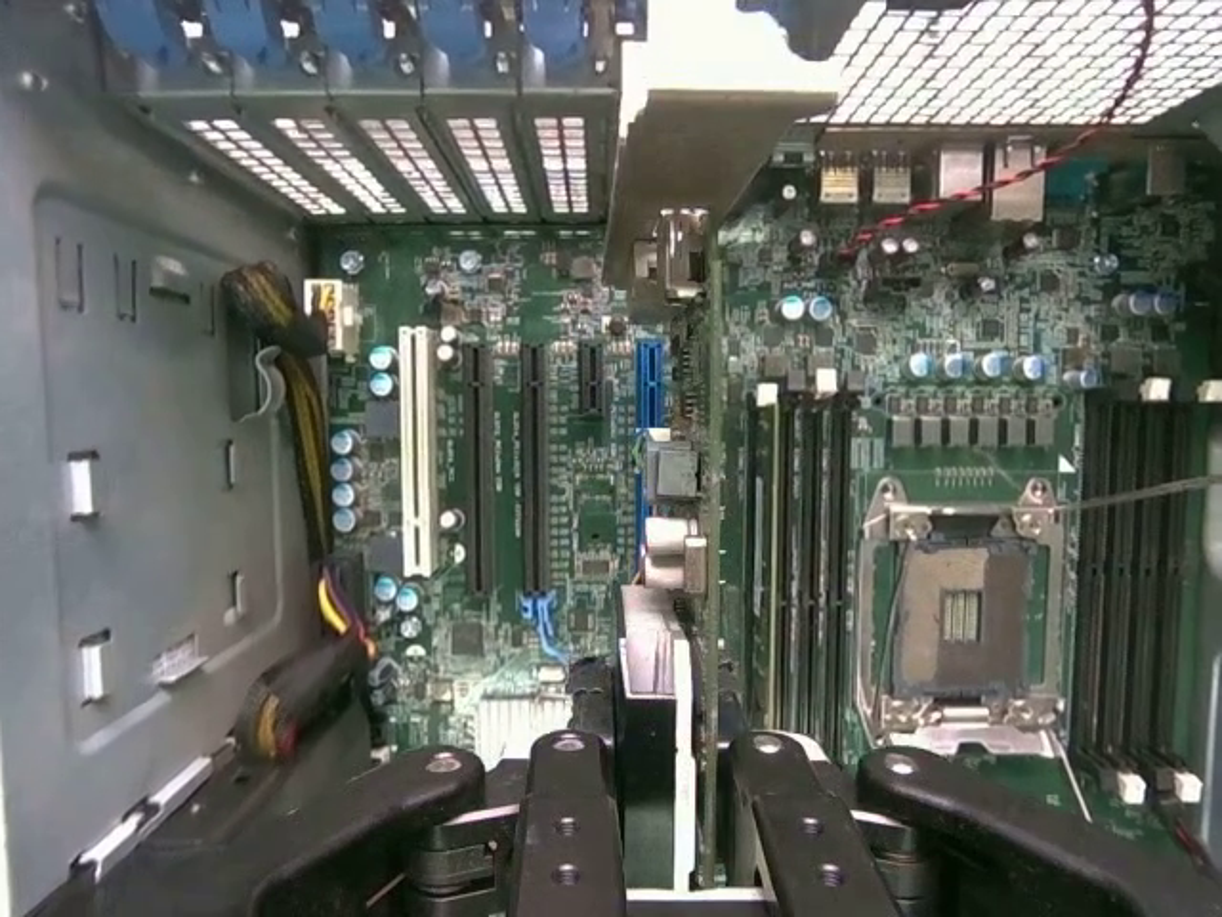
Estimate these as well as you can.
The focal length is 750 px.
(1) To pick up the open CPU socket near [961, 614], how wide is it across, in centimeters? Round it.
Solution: Something like 8 centimeters.
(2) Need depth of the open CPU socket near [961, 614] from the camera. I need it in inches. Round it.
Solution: Its depth is about 11 inches.
